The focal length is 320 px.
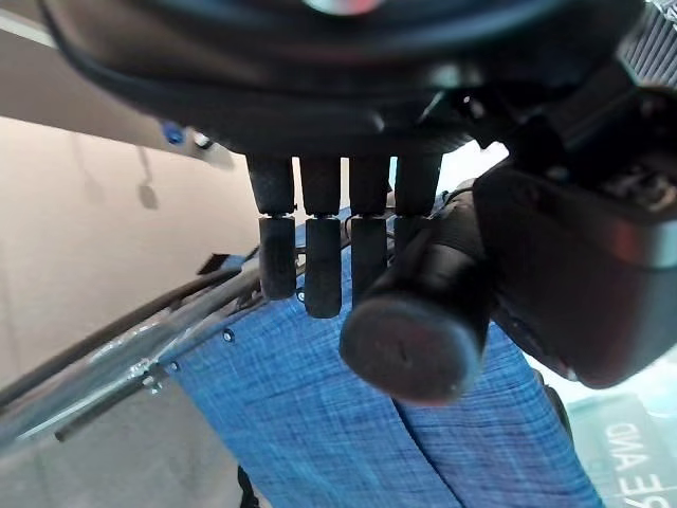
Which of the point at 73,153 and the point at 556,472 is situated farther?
the point at 73,153

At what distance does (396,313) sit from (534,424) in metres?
0.229

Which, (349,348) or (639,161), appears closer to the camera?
(639,161)

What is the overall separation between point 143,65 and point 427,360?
0.257 ft

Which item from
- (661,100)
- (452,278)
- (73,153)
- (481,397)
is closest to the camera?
(661,100)

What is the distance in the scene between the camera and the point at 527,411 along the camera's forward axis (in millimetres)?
231

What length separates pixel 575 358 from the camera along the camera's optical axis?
0.073 meters

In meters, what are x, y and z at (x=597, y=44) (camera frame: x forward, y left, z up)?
(0.052, -0.039, 0.036)

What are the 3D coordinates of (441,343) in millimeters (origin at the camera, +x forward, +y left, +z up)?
(71, -19, -17)

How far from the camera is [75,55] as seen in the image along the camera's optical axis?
5.4 centimetres

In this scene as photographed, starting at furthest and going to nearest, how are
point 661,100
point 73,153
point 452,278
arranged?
1. point 73,153
2. point 452,278
3. point 661,100

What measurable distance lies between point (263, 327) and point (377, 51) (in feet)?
0.724

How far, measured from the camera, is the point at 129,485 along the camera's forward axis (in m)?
0.468

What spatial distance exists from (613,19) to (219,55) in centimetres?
6.2

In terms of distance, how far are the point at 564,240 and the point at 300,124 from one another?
5.8 centimetres

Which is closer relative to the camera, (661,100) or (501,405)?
(661,100)

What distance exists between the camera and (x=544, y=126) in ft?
0.200

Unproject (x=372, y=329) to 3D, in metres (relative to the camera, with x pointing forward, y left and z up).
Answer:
(0.079, -0.005, -0.016)

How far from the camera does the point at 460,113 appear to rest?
6.8cm

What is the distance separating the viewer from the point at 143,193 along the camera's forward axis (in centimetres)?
72.0

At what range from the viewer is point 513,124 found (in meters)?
0.063

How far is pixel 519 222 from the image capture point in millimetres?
69
